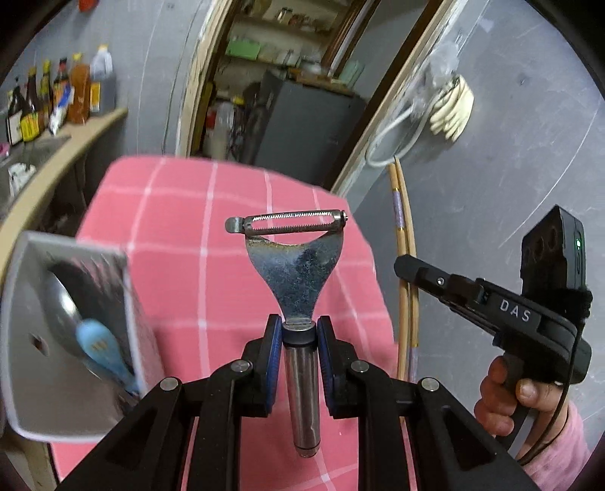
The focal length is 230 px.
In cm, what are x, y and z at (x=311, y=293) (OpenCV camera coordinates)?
(0.6, 1.4, 11.1)

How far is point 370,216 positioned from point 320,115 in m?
0.591

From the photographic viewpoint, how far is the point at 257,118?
118.6cm

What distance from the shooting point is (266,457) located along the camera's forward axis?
0.179 meters

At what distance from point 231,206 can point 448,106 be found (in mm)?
714

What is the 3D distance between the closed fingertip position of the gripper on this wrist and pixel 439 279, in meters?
0.116

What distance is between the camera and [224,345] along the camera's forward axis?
0.789 feet

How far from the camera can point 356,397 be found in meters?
0.068

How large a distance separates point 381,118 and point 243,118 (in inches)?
45.61

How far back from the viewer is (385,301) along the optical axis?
0.885 m

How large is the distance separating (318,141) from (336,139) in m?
0.108

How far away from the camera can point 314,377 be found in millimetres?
110

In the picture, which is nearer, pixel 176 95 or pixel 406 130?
pixel 176 95

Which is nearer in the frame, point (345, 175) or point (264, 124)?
point (345, 175)

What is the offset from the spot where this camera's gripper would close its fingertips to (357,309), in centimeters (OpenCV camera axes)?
(9.1, 3.6, 21.2)

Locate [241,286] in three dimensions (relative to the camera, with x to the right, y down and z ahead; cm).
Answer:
(-7.3, 3.1, 29.4)

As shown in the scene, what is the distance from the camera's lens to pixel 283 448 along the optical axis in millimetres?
191

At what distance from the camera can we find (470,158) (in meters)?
0.529

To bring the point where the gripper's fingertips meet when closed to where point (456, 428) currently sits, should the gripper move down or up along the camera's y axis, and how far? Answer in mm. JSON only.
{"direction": "down", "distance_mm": 16}

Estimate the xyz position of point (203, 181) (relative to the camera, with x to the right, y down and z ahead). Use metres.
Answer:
(-0.162, -0.139, 0.354)

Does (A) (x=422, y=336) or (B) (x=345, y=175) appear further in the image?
(B) (x=345, y=175)

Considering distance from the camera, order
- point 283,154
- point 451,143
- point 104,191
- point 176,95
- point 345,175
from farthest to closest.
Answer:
point 283,154 → point 345,175 → point 451,143 → point 176,95 → point 104,191

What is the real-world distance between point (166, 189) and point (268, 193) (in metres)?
0.184

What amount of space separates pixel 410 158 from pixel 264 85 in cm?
97.6

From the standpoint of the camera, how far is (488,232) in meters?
0.496

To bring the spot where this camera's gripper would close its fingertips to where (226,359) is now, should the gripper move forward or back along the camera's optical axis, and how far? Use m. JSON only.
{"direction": "forward", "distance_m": 0.101}

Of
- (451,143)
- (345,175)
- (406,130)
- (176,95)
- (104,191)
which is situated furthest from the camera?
(345,175)
